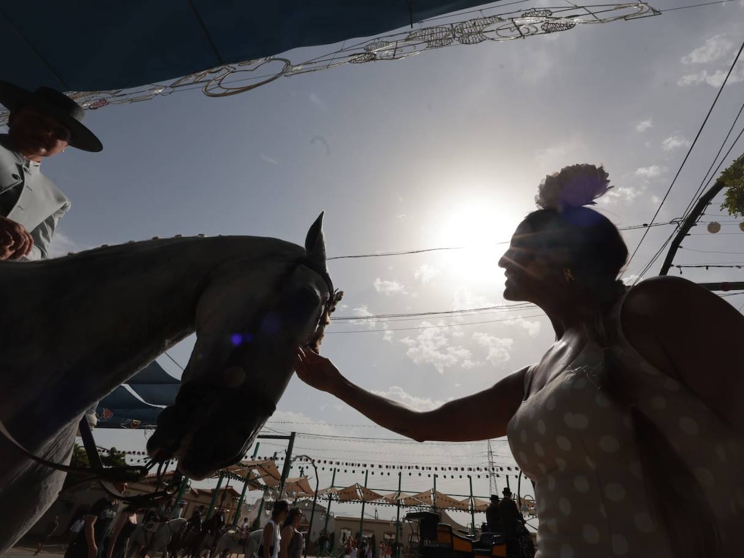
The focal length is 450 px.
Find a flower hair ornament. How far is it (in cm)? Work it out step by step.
Location: (573, 187)
Opposite edges: (535, 198), (607, 176)
Span in the image = √((607 − 535)² + (198 − 176)²) = 75 px
Real span ≈ 13.1 cm
Depth = focal length × real span / span in the image = 450 × 13.1 / 75 = 78.6 cm
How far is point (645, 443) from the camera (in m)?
0.525
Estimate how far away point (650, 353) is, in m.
0.559
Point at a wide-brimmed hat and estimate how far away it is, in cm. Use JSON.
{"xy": [50, 109], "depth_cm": 117.0}
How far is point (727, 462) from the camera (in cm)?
50.8
